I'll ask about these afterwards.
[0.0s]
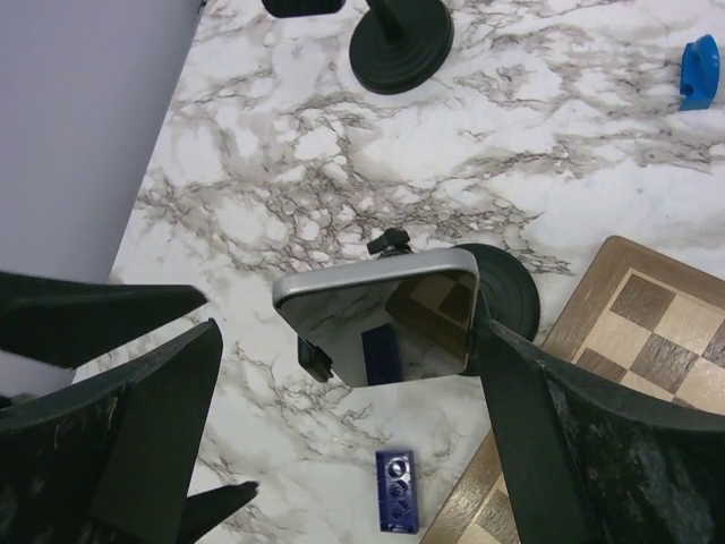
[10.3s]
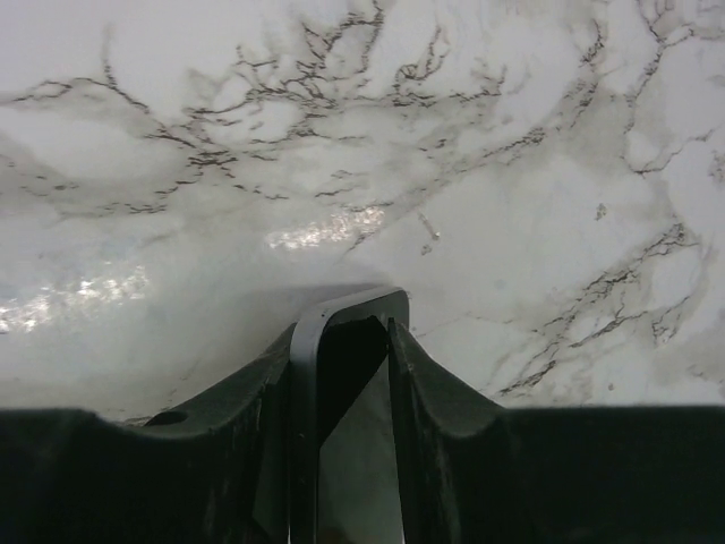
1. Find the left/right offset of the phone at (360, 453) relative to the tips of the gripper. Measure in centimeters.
0.4 cm right.
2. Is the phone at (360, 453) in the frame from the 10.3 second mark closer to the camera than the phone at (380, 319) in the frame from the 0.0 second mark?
Yes.
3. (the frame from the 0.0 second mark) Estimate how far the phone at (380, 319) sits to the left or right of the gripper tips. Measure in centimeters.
1.2 cm right.
